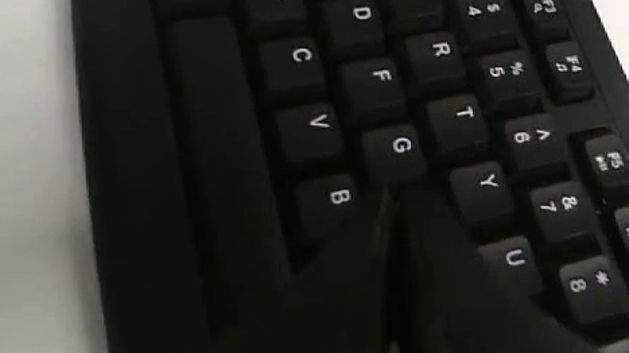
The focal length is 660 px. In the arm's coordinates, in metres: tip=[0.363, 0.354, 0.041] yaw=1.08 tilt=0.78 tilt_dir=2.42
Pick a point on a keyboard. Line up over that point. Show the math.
Keyboard: pixel (330, 0)
Going straight down, the gripper lands at: (357, 287)
Offset right in the image: about -0.009 m
Offset up in the image: about 0.074 m
Image right, in the arm's axes = (cos(yaw), sin(yaw)) = (cos(1.08), sin(1.08)) = (0.471, 0.882)
Image up, in the arm's axes = (-sin(yaw), cos(yaw)) = (-0.882, 0.471)
Move = offset right * image right + offset up * image up = -0.009 * (0.471, 0.882) + 0.074 * (-0.882, 0.471) = (-0.070, 0.027) m
Target = tip + move = (0.363, 0.354) + (-0.070, 0.027) = (0.293, 0.381) m
Length of the move = sqrt((-0.070)^2 + 0.027^2) = 0.075 m
Lined up before the move (within 0.02 m)? 0.075 >= 0.02, so no
